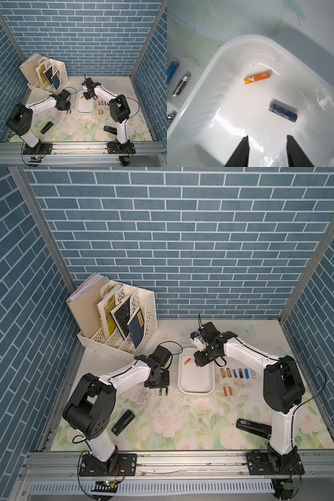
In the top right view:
### From the jaws, how far left or right is the orange battery at 257,77 (inches)?
0.5 to the left

### Would the gripper still be short of the navy battery at 283,112 after advancing 3 in in the direction it points? (yes/no)
no

### How far do the fingertips need to slide left or right to match up with the navy battery at 283,112 (inches)?
1.2 to the right

